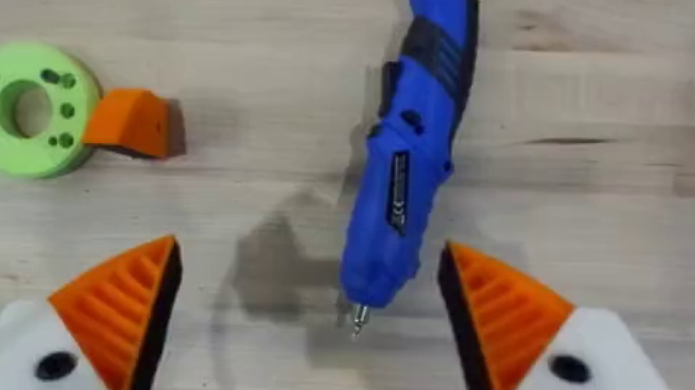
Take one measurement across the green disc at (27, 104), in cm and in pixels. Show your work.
Real size ≈ 8.6 cm
Edges: (16, 175), (38, 44)
Size in pixels = sqrt((38 - 16)^2 + (175 - 44)^2) = 133 px
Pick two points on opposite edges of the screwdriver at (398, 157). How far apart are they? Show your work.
Real size ≈ 5.3 cm
Edges: (368, 151), (451, 169)
Size in pixels = sqrt((451 - 368)^2 + (169 - 151)^2) = 85 px
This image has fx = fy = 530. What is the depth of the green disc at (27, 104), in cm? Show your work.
Depth = focal length * real size / size in pixels = 530 * 8.6 / 133 = 34.3 cm
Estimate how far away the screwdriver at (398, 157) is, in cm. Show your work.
Depth = focal length * real size / size in pixels = 530 * 5.3 / 85 = 33.0 cm
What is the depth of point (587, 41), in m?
0.35
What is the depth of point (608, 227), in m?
0.35
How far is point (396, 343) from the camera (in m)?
0.36
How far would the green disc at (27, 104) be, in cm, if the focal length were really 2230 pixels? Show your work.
Depth = focal length * real size / size in pixels = 2230 * 8.6 / 133 = 144.2 cm
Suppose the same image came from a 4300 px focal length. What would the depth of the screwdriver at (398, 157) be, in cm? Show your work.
Depth = focal length * real size / size in pixels = 4300 * 5.3 / 85 = 268.1 cm
